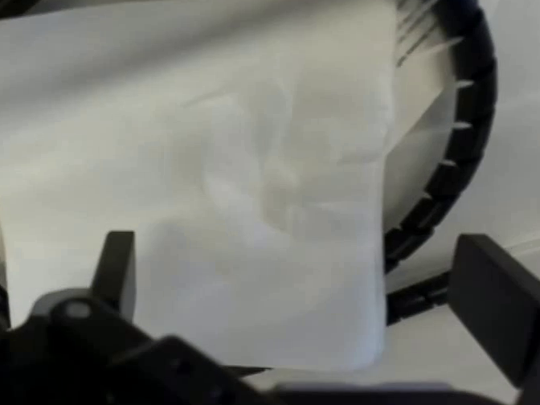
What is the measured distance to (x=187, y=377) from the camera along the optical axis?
0.290 feet

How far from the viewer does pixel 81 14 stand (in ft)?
0.488

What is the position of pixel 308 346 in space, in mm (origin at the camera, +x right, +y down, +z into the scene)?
(12, 48, 202)

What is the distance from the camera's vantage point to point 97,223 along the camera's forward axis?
18.4 cm

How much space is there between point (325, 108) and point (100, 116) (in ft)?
0.214

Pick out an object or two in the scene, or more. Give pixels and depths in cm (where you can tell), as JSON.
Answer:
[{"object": "black segmented ring", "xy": [479, 78]}, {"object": "creased white sheet", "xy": [177, 151], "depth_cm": 17.6}]

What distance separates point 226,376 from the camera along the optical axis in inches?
3.54

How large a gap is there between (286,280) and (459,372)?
0.094 metres

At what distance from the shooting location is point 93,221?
184mm

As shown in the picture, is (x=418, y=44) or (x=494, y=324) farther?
(x=418, y=44)

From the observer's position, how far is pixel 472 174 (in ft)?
0.618

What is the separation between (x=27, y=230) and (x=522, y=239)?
167 mm

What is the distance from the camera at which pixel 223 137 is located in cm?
17.6

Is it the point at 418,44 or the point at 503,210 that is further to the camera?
the point at 503,210

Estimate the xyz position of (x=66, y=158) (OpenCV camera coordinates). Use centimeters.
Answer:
(-6.2, -1.3, 17.2)

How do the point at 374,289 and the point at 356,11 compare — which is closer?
the point at 356,11

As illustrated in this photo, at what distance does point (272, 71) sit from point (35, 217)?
0.285 feet

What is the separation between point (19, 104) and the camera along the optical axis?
0.159m
